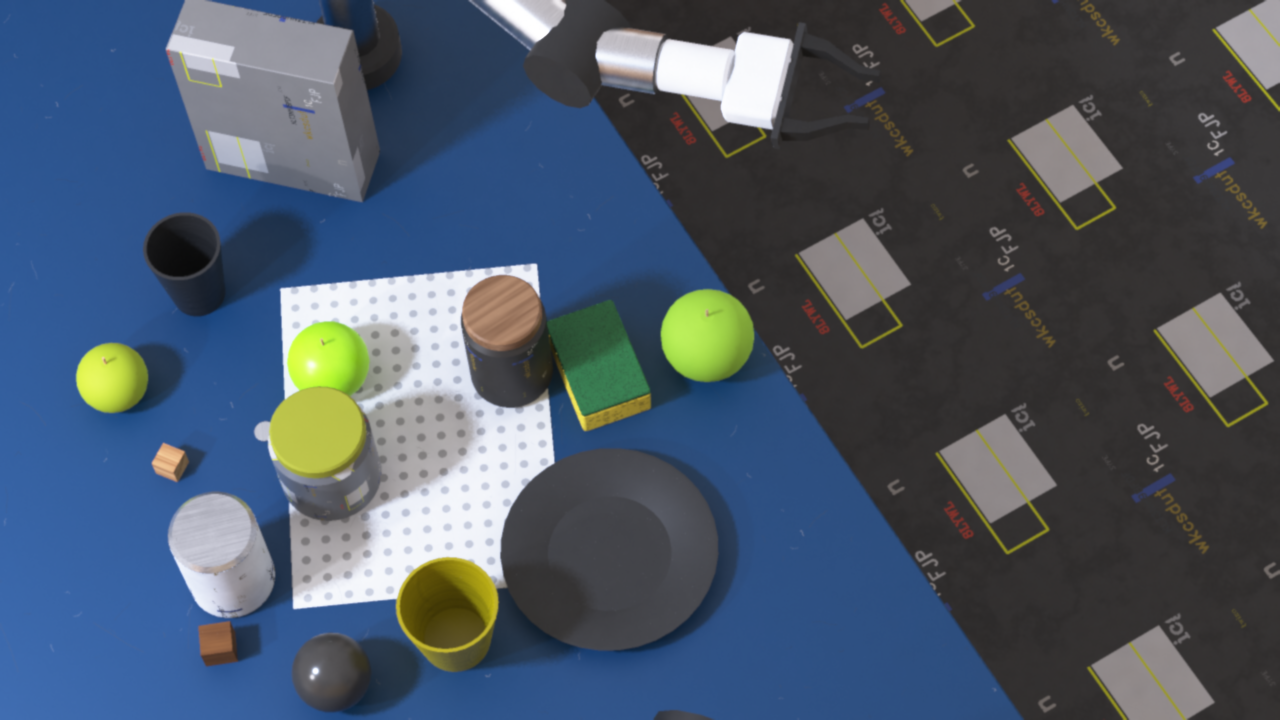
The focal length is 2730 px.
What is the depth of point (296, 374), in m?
2.400
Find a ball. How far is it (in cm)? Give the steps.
Position in the image: (331, 672)
Edge pixels: (296, 654), (366, 690)
Apparent size = sqrt((366 - 296)**2 + (690 - 654)**2) = 79 px
Actual size ~ 6.6 cm
Distance = focal length * actual size / apparent size = 2730 * 6.6 / 79 = 228.1 cm
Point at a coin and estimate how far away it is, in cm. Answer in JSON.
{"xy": [262, 431], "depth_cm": 243.0}
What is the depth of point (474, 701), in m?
2.314
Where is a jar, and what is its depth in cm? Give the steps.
Position in the image: (324, 453)
Edge pixels: (303, 389), (345, 517)
Apparent size = sqrt((345 - 303)**2 + (517 - 389)**2) = 135 px
Actual size ~ 12.2 cm
Distance = focal length * actual size / apparent size = 2730 * 12.2 / 135 = 246.7 cm
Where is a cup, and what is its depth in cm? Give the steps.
Position in the image: (449, 612)
Edge pixels: (412, 571), (488, 646)
Apparent size = sqrt((488 - 412)**2 + (646 - 571)**2) = 107 px
Actual size ~ 9.2 cm
Distance = focal length * actual size / apparent size = 2730 * 9.2 / 107 = 234.7 cm
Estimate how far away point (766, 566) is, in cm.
236.0
